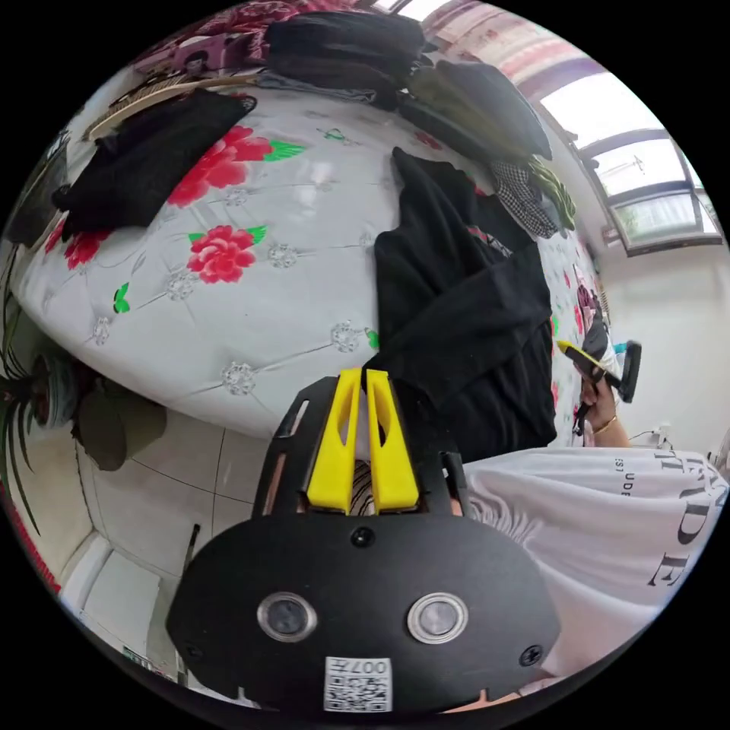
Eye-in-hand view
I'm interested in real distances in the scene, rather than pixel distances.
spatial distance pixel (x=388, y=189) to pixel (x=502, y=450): 509 mm
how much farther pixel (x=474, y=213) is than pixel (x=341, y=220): 98 mm
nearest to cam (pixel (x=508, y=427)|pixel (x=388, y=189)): pixel (x=388, y=189)
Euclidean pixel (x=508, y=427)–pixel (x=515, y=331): 185 mm
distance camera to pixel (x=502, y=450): 340 mm
